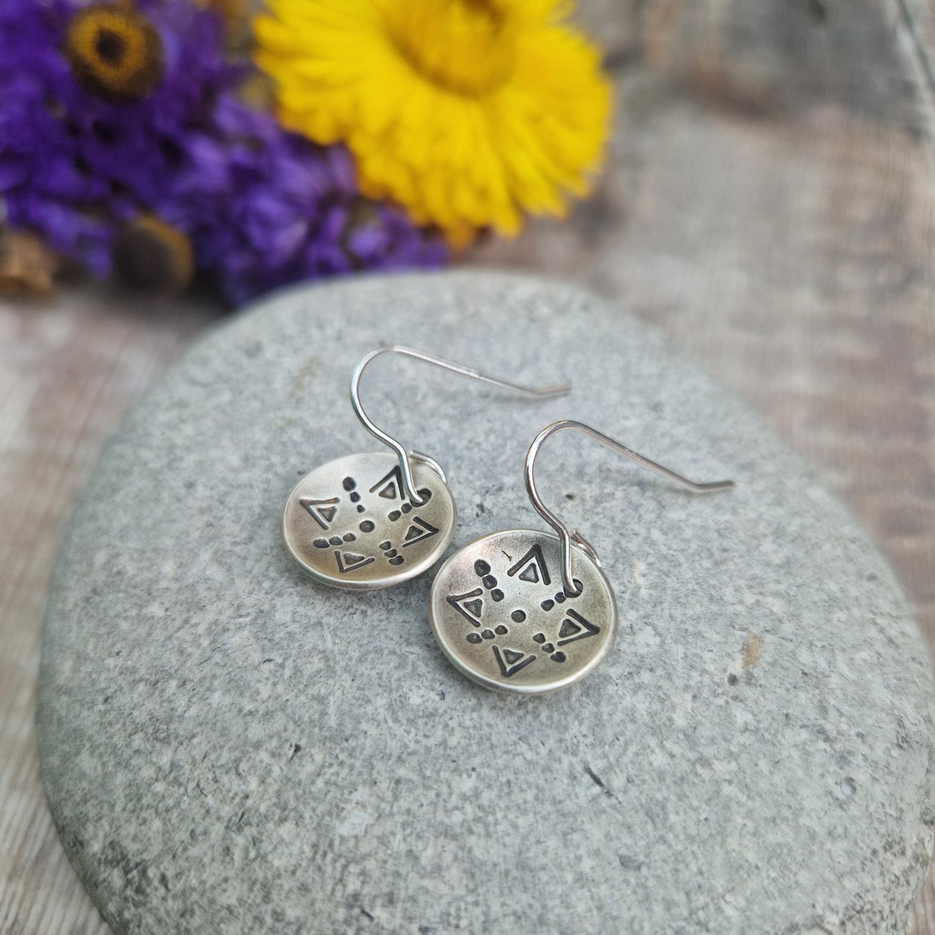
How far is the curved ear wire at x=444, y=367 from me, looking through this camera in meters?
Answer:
0.111 m.
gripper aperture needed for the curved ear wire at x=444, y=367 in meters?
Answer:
0.012 m.
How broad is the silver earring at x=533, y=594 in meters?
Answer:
0.012 m.
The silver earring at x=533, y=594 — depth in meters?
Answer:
0.099 m.
